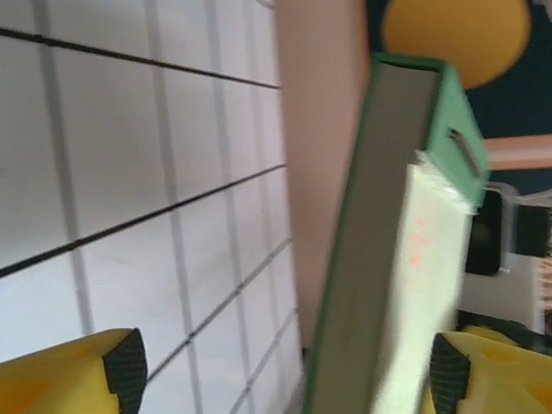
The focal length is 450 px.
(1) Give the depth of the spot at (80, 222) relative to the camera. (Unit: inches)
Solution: 9.1 inches
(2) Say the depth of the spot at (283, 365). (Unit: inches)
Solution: 22.2 inches
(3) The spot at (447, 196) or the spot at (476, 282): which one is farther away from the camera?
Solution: the spot at (476, 282)
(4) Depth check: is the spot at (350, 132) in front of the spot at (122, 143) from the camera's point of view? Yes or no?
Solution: no
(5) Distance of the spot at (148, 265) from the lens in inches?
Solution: 11.4 inches
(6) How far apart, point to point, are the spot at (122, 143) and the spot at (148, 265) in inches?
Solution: 3.1 inches
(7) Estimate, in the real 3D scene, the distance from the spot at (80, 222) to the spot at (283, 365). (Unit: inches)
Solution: 15.7 inches
